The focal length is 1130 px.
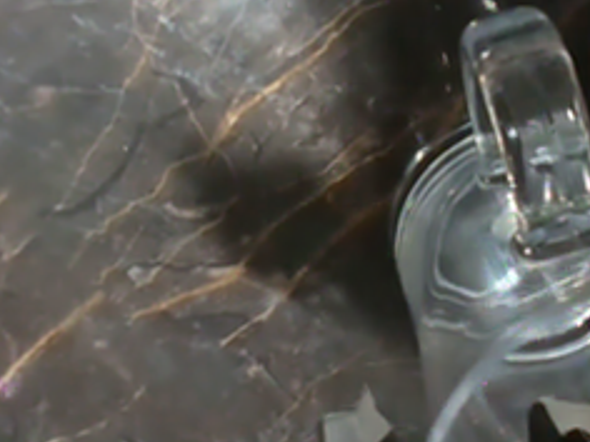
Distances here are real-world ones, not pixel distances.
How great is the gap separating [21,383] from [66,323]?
0.084 ft

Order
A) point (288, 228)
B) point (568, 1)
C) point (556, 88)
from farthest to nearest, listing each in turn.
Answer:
point (288, 228)
point (568, 1)
point (556, 88)

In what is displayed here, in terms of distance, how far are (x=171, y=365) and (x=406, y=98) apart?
10.8 centimetres

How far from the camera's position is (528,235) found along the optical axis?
0.746ft

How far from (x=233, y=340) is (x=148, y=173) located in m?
0.059

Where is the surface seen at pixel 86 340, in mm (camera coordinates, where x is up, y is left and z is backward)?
(-36, 63, -340)

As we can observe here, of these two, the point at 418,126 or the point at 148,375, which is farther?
the point at 148,375

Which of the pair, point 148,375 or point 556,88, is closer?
point 556,88

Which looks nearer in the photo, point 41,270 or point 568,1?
point 568,1

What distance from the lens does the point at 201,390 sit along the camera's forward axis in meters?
0.347

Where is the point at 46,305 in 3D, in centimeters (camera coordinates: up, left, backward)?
(-2.5, 7.4, -33.6)

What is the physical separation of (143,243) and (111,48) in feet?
0.192

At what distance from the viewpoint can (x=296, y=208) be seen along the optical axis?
325 mm

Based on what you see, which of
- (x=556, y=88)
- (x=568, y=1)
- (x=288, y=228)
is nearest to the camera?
(x=556, y=88)

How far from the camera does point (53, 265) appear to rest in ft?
1.084

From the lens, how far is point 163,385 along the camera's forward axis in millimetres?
347

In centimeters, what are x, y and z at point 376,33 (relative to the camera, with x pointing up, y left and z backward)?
(5.1, -2.2, -30.6)

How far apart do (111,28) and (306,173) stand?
6.8cm

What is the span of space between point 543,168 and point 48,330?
0.571ft

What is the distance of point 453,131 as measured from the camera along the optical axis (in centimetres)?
31.7

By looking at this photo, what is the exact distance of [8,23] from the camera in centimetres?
30.3

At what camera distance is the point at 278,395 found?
348 millimetres

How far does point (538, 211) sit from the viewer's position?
225 mm
